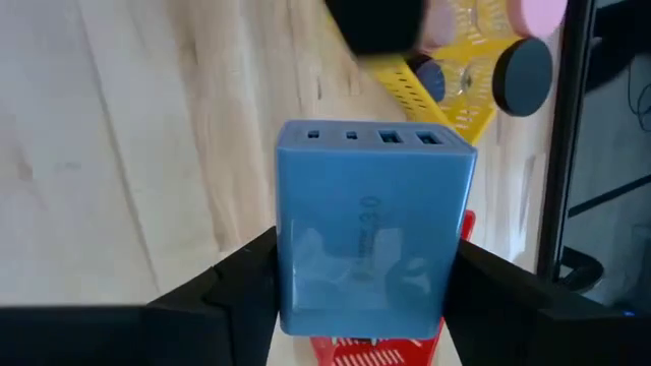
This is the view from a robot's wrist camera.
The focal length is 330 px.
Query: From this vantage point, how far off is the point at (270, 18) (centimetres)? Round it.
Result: 22 cm
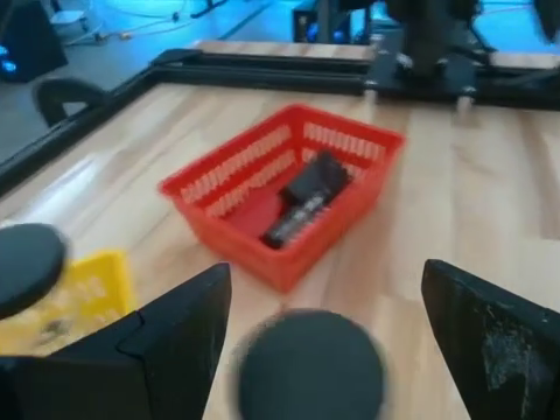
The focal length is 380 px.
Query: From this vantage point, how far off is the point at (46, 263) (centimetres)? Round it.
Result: 15 cm
